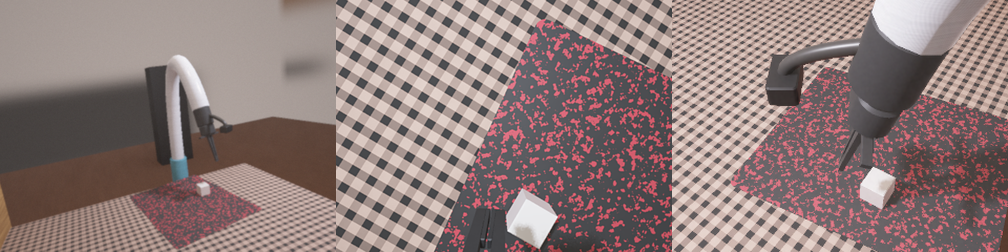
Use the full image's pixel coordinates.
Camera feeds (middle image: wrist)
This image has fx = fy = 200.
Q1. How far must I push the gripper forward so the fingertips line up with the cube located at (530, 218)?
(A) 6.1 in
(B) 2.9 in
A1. (B) 2.9 in

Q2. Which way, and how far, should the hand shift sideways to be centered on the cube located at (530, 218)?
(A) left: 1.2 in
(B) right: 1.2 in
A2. (B) right: 1.2 in

